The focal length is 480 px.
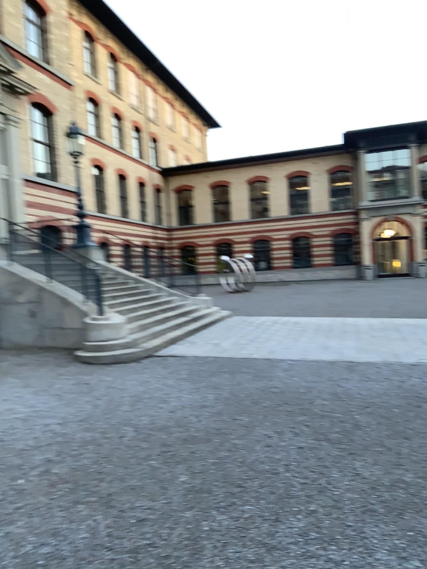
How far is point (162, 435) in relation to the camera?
442 cm

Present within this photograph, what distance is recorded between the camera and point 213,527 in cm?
288

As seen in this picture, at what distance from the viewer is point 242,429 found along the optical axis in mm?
4547

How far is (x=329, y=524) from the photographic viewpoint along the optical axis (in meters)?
2.83

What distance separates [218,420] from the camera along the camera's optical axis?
190 inches

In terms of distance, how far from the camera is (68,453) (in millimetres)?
4066

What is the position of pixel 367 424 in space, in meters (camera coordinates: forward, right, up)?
(4.54, 1.48, -1.40)

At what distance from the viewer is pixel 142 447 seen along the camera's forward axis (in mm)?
4164

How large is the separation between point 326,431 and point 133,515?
209 cm

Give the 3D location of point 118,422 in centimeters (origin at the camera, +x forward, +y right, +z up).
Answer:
(483, -96, -147)

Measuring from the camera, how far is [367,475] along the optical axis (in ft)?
11.4

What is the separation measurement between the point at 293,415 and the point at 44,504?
259 centimetres

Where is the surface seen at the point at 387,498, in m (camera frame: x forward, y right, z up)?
(3.15, 1.16, -1.46)

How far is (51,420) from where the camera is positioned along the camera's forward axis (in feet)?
16.2
